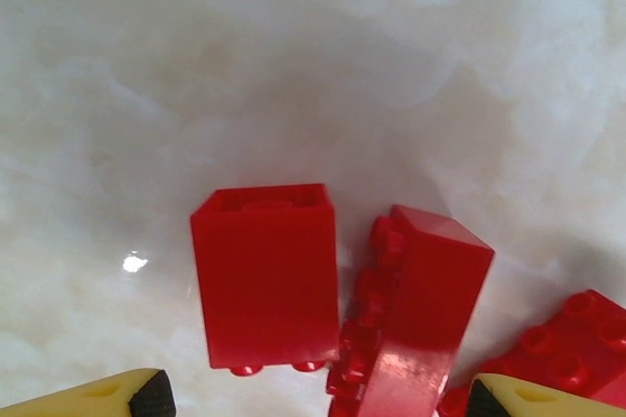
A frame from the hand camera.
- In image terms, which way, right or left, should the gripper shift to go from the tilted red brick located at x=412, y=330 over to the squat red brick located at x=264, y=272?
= left
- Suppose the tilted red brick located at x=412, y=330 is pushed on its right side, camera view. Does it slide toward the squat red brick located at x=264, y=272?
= yes
